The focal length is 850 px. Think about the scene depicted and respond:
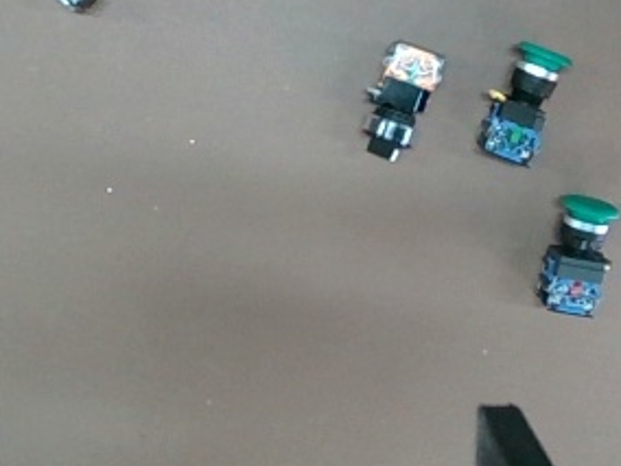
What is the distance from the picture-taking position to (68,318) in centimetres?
61.1

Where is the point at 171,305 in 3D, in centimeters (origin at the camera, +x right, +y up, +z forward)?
(-9.9, -5.0, 61.0)

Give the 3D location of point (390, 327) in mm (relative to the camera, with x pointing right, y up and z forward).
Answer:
(56, -65, 618)

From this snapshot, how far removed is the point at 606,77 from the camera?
0.577 meters

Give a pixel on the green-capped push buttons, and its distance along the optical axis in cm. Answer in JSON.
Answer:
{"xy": [558, 250], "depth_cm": 59.2}

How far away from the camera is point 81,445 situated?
0.635m

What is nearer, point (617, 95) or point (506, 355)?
point (617, 95)

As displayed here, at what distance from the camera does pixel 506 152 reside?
56.5cm

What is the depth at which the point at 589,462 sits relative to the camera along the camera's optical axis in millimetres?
647

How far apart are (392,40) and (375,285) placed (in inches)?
6.79

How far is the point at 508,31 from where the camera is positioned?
56.8 centimetres

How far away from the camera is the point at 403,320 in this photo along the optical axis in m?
0.617

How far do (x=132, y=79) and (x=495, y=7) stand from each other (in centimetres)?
25.2

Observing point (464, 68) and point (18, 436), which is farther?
point (18, 436)

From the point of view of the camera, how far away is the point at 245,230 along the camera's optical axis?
598 mm

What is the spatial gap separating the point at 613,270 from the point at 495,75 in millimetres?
163

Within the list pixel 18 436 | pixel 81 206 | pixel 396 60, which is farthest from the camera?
pixel 18 436

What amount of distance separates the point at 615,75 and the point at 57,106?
0.384m
